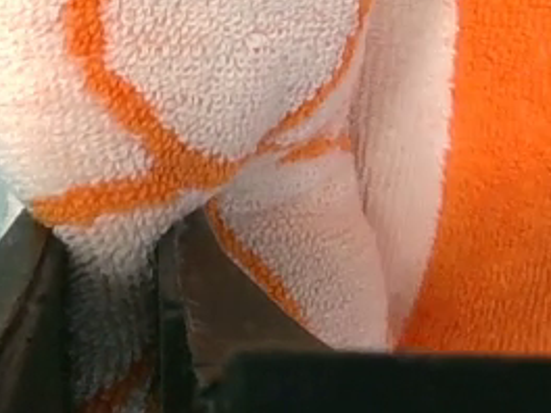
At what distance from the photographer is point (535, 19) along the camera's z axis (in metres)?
0.156

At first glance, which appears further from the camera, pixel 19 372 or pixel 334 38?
pixel 334 38

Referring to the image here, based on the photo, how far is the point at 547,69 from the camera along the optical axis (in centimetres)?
16.0

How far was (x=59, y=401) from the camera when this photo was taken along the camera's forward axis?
0.103 metres

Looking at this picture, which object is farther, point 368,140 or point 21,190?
point 368,140

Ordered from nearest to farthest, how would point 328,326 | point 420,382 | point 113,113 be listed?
point 420,382
point 113,113
point 328,326

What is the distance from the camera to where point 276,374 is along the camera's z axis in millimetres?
35

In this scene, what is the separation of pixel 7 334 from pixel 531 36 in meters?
0.116

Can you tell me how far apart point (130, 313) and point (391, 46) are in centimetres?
7.2

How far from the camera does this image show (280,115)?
0.394 ft

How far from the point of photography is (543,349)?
0.178 m

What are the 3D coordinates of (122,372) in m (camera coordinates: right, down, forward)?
(-0.022, 0.024, 0.120)

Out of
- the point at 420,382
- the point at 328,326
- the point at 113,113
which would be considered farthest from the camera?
the point at 328,326

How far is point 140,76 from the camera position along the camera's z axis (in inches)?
4.11

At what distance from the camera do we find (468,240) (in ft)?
0.570

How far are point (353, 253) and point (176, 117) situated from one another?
5.9 centimetres

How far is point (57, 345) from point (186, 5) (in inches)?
1.77

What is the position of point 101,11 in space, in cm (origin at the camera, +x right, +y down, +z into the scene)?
(-2.2, -2.4, 9.9)

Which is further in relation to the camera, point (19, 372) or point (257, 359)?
point (19, 372)

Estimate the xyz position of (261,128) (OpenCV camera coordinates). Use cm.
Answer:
(-0.2, -1.1, 11.9)

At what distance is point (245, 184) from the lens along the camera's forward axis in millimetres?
135

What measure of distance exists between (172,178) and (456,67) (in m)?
0.072
